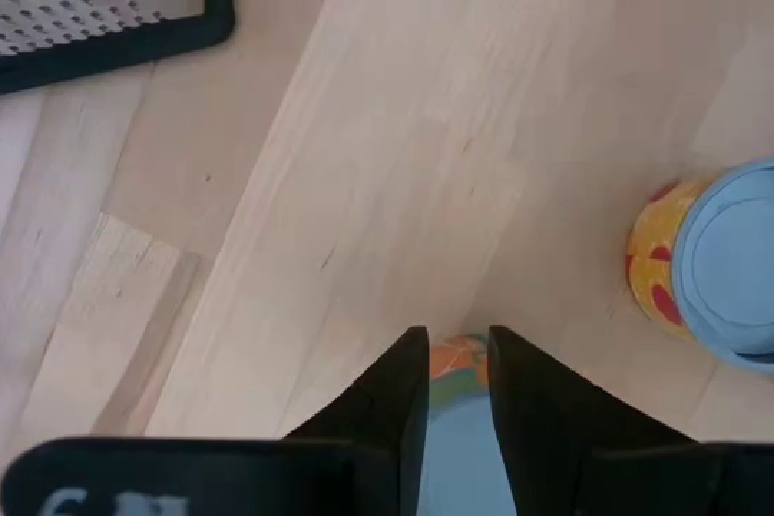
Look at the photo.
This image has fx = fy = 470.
axial distance tip to the orange-and-blue can near <455, 353> - 3.6 centimetres
